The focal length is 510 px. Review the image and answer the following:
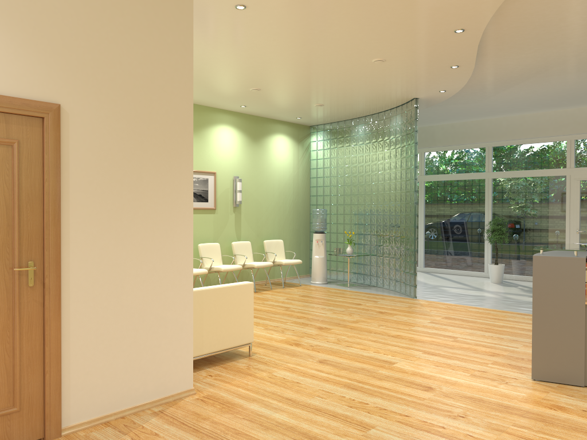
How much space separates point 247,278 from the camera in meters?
9.96

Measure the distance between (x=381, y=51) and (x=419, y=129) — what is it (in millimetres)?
6545

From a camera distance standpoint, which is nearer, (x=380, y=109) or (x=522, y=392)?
(x=522, y=392)

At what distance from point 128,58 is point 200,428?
259cm

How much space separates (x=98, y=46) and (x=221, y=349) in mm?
2812

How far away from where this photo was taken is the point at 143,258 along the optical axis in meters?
3.68

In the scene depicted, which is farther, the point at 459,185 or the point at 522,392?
the point at 459,185

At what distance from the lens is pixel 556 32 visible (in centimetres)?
579

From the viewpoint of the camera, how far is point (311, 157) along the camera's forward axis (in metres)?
11.3

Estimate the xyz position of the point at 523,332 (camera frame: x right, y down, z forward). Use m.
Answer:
(2.77, 1.36, 6.12)

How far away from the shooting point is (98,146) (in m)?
3.42

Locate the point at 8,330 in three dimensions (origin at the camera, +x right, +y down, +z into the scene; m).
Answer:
(-1.70, 0.66, 3.03)

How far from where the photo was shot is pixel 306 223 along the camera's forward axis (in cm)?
1124

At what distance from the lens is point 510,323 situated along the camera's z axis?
21.7 feet

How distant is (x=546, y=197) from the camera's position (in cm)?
1048

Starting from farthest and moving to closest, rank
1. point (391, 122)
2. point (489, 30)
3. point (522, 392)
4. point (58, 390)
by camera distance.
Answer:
point (391, 122) → point (489, 30) → point (522, 392) → point (58, 390)

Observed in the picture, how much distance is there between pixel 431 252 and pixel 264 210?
4.47 meters

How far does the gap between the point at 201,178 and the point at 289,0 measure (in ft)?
16.3

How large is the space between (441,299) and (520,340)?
269 centimetres

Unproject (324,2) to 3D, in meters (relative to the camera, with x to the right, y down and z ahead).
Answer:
(0.28, -1.98, 4.62)

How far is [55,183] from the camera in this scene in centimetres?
320

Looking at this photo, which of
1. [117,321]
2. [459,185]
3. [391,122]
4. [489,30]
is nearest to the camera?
[117,321]
